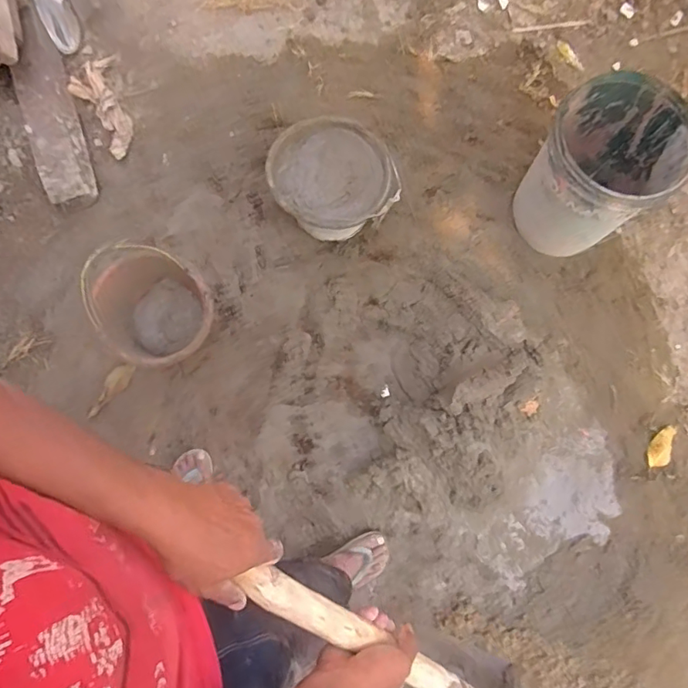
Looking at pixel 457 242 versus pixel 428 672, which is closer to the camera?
pixel 428 672

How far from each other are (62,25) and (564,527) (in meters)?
1.930

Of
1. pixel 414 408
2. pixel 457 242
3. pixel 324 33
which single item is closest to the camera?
pixel 414 408

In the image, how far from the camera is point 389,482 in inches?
51.47

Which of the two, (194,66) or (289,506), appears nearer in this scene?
(289,506)

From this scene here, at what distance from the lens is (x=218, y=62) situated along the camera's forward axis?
1.577 meters

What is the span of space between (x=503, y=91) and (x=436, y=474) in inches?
44.46

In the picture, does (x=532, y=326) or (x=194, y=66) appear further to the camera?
(x=194, y=66)

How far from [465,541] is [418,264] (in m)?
0.742

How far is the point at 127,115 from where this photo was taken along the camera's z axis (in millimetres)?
1493

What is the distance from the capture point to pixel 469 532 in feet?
4.280

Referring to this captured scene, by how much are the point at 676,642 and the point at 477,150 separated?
139.1 centimetres

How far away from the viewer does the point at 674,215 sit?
57.64 inches

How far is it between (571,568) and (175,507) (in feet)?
3.934

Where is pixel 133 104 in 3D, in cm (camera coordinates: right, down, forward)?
(-60.0, -68.4, 151.3)

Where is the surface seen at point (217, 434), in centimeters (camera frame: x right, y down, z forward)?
(-33.5, 24.1, 137.6)

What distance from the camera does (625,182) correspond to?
1346 millimetres

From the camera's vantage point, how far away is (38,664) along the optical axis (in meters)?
0.276

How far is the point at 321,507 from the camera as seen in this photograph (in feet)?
4.361

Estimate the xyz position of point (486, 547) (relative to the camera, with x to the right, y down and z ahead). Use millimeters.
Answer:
(366, 519, 1296)

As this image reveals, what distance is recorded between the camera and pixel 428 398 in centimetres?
128.8

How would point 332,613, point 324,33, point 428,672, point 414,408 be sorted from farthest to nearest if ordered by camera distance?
1. point 324,33
2. point 414,408
3. point 428,672
4. point 332,613

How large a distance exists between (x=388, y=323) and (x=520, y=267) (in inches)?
15.53
